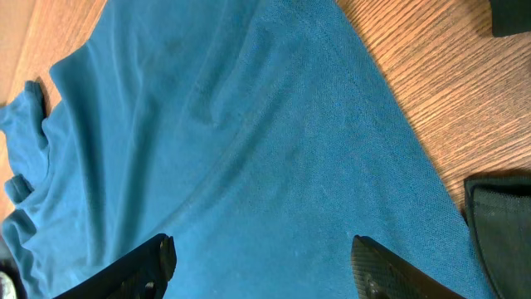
[INFO] required lateral move for the dark garment at (499, 195): right
[INFO] TCP approach distance the dark garment at (499, 195) (mm): 57
[INFO] L/R offset from the gripper to the blue fabric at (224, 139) (mm): 37 left
[INFO] fingertips to the blue fabric along approach axis (mm): 157
